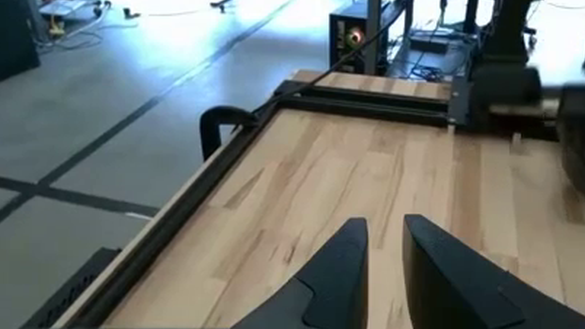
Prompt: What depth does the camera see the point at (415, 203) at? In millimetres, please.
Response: The camera is 627 millimetres from the point at (415, 203).

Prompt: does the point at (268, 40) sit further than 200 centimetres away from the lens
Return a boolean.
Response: true

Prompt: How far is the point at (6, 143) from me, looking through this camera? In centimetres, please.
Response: Maybe 258.1 centimetres.

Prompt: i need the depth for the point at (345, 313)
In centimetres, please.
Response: It's 6.2 centimetres away.

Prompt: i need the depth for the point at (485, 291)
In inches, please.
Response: It's about 2.6 inches away.

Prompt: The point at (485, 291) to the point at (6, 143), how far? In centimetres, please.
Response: Around 293.1 centimetres.

